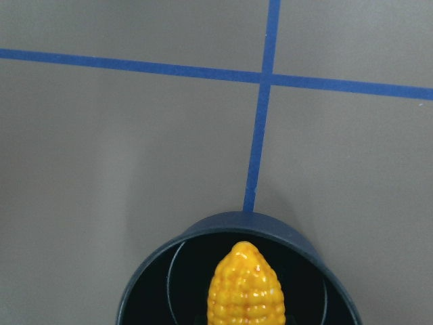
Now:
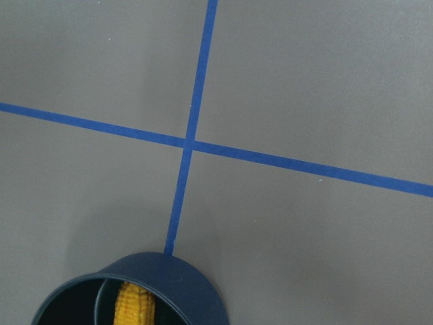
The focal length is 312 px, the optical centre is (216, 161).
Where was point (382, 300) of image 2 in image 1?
out of view
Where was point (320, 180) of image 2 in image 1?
[422, 105]
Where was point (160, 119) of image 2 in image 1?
[229, 53]
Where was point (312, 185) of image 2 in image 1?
[413, 111]
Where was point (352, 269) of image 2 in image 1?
out of view
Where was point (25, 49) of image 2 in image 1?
out of view
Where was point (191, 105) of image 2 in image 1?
[266, 34]
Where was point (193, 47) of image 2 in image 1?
out of view
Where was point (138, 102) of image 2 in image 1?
[201, 35]
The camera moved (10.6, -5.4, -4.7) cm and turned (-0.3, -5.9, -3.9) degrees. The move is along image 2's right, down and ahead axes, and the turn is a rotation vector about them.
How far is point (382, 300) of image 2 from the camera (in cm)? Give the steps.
Match in image 1: out of view, so can't triangulate
Depth by eye ≈ 28.0 cm
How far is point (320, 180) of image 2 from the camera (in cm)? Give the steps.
Match in image 1: (422, 105)
Lens distortion: small
Without the rotation = (422, 105) rotated by (0.3, 5.9, 3.9) degrees = (476, 115)
Parallax in x = 476 - 320 = 156 px
Pixels from centre = 476 - 216 = 260 px
Depth = (focal length · move right - pixels from centre · move ahead) / parallax = (312 · 10.6 - 260 · (-4.7)) / 156 = (3307.2 - (-1222)) / 156 = 4529.2 / 156 = 29.0 cm
